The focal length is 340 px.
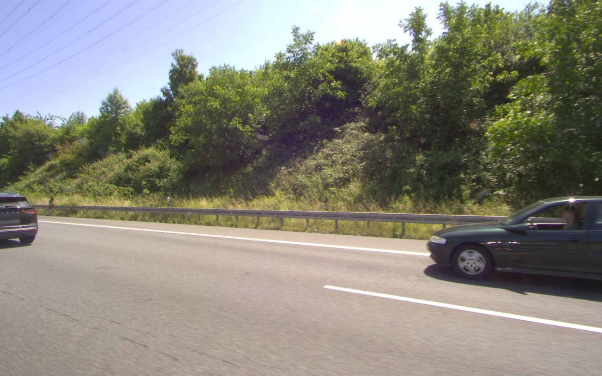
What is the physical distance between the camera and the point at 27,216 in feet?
32.7

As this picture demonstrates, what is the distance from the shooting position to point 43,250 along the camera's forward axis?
30.3 ft

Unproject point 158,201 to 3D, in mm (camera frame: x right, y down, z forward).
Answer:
(-9986, 908, 23773)

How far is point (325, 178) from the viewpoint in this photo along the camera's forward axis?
18.2m

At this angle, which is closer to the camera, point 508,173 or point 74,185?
point 508,173

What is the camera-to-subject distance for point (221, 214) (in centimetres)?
1710

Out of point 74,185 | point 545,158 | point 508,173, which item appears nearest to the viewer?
point 545,158

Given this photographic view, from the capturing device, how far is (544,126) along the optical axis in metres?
11.5

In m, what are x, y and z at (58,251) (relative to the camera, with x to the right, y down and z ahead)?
(-6.47, 1.63, 8.99)

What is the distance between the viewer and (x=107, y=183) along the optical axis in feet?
88.8

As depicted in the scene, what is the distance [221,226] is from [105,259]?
808cm

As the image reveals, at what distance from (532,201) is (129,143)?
3768 cm

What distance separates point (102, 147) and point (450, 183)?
39.3 metres

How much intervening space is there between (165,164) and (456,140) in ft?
66.7

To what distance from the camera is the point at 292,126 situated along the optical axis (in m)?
24.1

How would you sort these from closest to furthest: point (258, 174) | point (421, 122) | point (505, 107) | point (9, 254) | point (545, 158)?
point (9, 254) < point (545, 158) < point (505, 107) < point (421, 122) < point (258, 174)

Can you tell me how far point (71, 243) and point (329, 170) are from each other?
12.3 meters

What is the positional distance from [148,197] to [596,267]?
2488 centimetres

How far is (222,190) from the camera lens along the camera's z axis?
72.8ft

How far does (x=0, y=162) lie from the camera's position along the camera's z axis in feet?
167

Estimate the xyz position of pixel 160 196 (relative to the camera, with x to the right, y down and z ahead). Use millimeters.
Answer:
(-9962, 613, 24142)

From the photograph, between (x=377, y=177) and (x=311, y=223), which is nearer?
(x=311, y=223)

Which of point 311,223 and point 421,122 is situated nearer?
point 311,223
